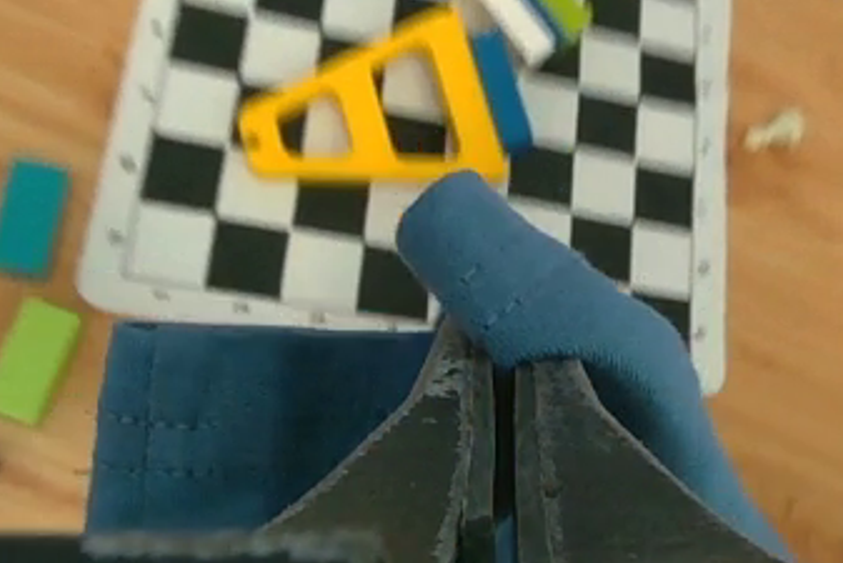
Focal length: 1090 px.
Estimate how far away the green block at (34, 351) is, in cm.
45.4
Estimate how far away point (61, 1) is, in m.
0.537
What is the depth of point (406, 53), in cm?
57.7
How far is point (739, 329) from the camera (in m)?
0.607
